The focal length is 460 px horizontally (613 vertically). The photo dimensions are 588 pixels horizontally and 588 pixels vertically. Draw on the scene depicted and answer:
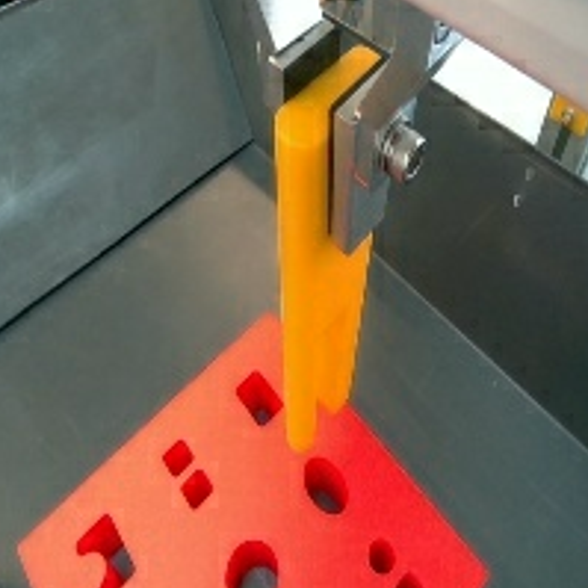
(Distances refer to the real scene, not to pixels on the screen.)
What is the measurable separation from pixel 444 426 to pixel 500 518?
0.071 meters

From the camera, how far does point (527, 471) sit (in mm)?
389

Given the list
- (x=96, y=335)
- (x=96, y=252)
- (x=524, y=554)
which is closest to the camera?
(x=524, y=554)

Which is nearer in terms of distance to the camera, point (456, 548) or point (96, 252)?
point (456, 548)

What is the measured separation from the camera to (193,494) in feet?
1.144

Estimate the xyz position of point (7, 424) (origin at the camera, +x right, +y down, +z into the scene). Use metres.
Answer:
(-0.259, 0.088, 0.419)

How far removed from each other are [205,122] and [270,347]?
0.278m

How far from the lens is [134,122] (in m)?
0.529

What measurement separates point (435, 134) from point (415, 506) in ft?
0.805

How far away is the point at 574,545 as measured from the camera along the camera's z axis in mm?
359

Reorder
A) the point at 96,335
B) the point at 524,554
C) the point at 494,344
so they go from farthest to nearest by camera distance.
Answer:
the point at 96,335 > the point at 494,344 > the point at 524,554

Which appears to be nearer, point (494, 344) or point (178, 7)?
point (494, 344)

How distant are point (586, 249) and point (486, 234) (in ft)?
0.268

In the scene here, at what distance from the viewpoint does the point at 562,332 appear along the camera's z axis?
384 millimetres

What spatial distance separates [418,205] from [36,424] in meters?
0.388

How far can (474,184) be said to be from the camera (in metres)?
0.406

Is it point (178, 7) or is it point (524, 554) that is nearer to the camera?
point (524, 554)

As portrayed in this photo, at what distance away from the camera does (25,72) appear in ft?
1.553

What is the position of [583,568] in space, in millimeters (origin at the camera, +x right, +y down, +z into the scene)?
(226, 161, 350)

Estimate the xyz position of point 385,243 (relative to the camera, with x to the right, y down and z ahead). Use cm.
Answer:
(9.9, -4.1, 49.6)

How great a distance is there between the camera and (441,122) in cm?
41.1

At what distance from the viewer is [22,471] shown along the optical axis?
0.397 metres

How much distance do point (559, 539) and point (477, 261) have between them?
0.187 metres
